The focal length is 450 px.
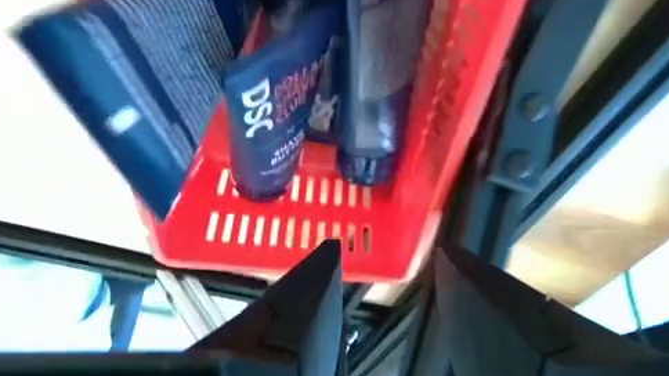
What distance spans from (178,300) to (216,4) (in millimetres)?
211

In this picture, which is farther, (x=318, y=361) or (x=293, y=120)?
(x=293, y=120)

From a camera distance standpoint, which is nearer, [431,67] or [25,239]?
[431,67]

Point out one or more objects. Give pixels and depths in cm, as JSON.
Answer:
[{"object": "red tray", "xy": [465, 64], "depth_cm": 12.5}, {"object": "dark flat pack", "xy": [134, 76], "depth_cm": 8.4}]

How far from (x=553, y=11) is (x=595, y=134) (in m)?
0.075

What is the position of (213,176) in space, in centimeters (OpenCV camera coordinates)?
(-5.1, -0.5, 19.4)

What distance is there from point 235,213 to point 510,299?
13.4 cm

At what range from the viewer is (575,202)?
9.34 inches

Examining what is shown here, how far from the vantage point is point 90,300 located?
0.327 meters

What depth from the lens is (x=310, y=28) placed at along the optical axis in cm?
12.8

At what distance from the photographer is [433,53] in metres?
0.147

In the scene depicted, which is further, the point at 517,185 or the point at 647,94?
the point at 647,94

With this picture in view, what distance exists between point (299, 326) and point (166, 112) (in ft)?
0.172

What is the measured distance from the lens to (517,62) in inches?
5.46

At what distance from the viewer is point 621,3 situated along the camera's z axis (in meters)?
0.160

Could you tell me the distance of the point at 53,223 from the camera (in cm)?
26.7

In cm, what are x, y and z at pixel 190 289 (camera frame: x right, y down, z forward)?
(-8.8, 6.2, 27.7)

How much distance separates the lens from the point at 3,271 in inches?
12.02
